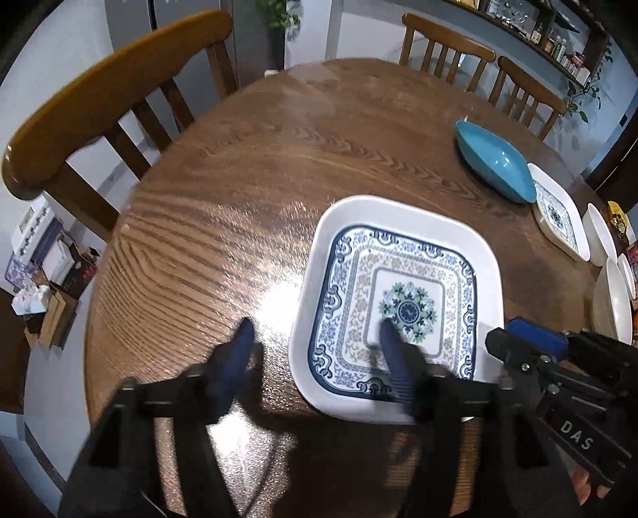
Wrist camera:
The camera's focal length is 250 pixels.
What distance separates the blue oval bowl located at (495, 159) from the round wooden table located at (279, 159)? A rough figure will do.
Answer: 28 cm.
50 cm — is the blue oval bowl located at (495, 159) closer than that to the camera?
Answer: Yes.
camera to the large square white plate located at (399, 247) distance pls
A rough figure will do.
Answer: 17 cm.
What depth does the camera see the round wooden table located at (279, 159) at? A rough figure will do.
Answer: 21 cm.
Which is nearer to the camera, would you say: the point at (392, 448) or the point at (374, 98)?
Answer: The point at (392, 448).
